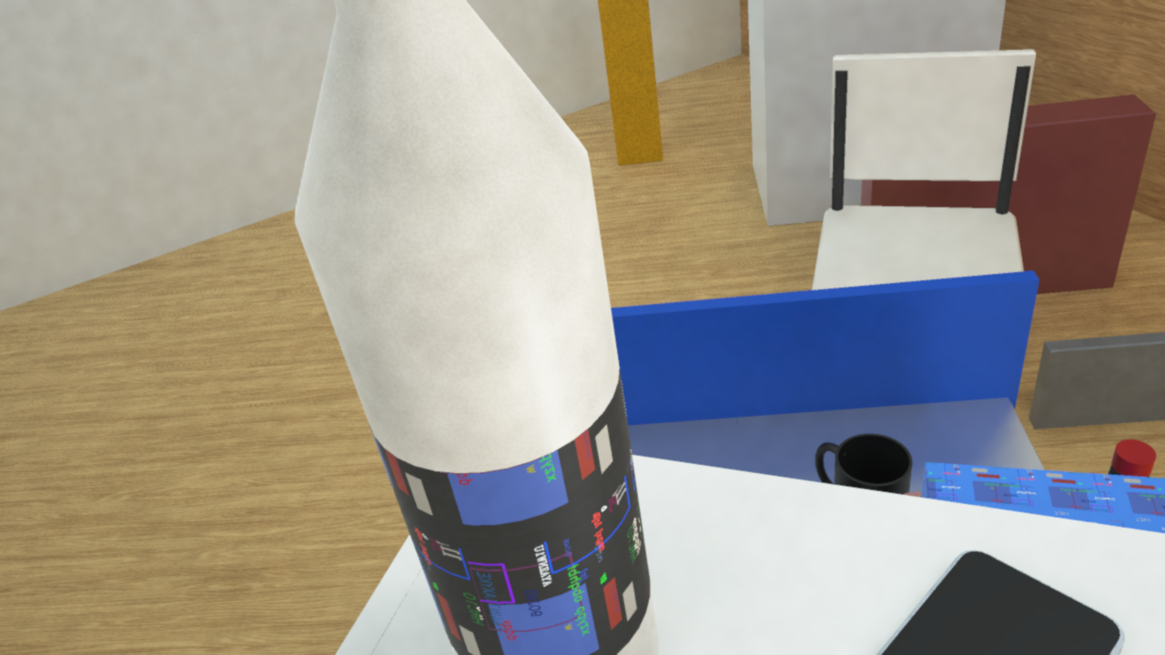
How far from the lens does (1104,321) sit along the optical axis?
8.227ft

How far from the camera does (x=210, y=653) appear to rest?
2.02m

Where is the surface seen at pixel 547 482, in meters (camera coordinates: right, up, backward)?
(-0.011, -0.049, -0.288)

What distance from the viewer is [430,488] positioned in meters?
0.29

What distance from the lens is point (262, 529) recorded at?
2.31 metres

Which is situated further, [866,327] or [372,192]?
[866,327]

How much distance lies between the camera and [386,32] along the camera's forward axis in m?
0.23

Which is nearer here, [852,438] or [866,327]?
[852,438]

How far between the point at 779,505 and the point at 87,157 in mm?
3500

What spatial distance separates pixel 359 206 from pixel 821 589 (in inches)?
11.19

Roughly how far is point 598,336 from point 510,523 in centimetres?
6.8

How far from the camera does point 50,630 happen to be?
2134mm

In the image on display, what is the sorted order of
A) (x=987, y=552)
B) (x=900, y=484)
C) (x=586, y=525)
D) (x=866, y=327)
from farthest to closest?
(x=866, y=327)
(x=900, y=484)
(x=987, y=552)
(x=586, y=525)

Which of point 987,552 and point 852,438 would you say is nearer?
point 987,552

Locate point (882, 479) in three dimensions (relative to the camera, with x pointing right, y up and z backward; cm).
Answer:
(33.9, -17.2, -102.8)

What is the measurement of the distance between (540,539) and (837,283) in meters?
1.84

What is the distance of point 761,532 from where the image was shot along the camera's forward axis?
44.2 centimetres

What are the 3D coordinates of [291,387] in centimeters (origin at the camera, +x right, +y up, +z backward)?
(-88.7, -18.2, -277.7)

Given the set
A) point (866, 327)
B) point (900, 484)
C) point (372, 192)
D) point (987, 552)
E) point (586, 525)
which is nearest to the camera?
point (372, 192)

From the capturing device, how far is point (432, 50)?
229 mm

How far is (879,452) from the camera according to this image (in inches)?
39.63

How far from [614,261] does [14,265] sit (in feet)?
7.29

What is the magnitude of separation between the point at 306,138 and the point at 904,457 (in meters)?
3.18
